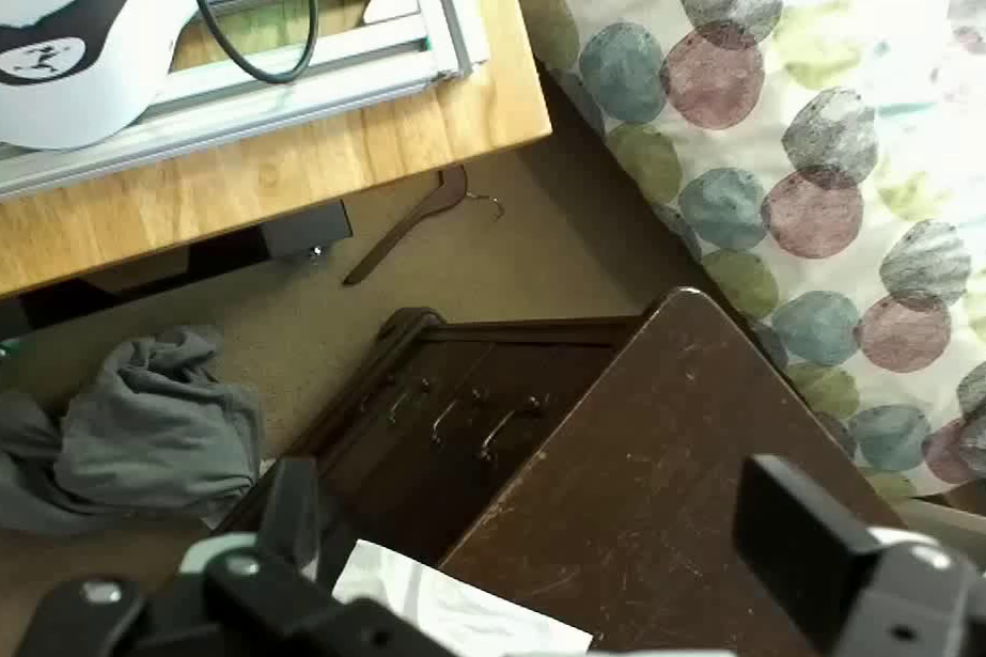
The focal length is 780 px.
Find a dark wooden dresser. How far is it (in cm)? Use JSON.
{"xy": [532, 447], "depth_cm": 59.3}
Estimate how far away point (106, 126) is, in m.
0.46
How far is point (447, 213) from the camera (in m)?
1.35
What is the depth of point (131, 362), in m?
1.17
